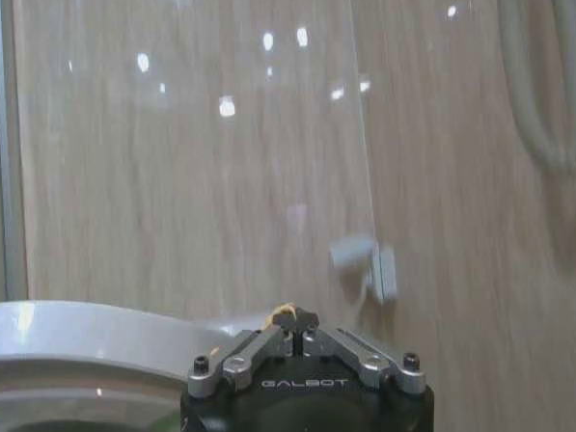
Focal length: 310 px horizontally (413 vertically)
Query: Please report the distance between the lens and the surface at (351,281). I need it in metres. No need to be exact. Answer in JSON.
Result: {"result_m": 0.82}
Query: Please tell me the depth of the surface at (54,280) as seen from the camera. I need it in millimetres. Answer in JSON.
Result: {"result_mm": 831}
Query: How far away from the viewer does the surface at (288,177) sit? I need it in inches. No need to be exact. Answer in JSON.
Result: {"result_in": 34}
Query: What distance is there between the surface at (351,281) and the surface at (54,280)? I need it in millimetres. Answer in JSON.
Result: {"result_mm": 812}
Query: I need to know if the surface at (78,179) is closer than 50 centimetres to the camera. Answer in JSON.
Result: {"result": false}
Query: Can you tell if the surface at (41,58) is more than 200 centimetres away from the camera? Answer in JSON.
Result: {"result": false}
